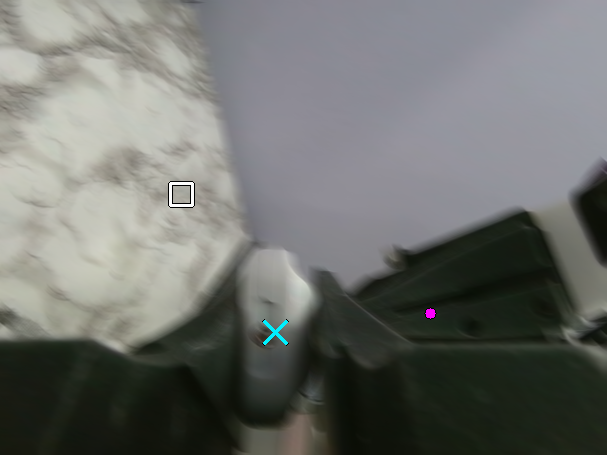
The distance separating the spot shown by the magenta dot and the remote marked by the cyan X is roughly 11.1 cm.
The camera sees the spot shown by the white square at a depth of 50.4 cm.
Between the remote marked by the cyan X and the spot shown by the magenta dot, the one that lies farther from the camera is the spot shown by the magenta dot.
